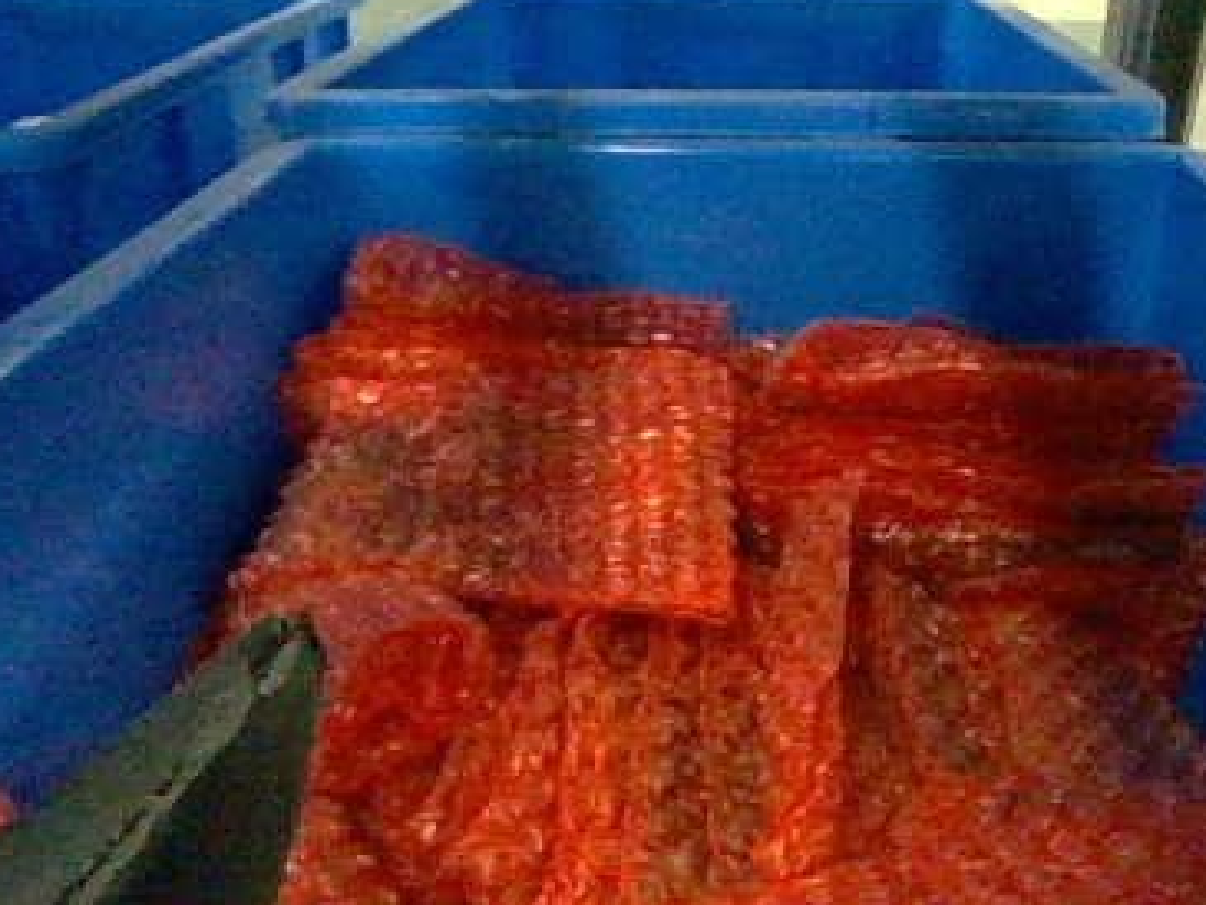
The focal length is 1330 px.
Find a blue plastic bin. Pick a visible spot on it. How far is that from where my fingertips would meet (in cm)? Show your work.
Where the fingertips would meet: at (838, 657), depth: about 10.1 cm
Blue plastic bin: at (586, 64), depth: about 93.4 cm
Forward = object depth - fingertip depth = 93.4 - 10.1 = 83.3 cm
Right of the fingertips: about -10.3 cm
Down from the fingertips: about -23.0 cm
Total distance = sqrt(forward^2 + right^2 + down^2) = sqrt(83.3^2 + (-10.3)^2 + (-23.0)^2) = 87.0 cm
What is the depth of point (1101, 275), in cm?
50.8
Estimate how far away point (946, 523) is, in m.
0.402
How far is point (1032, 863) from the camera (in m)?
0.244
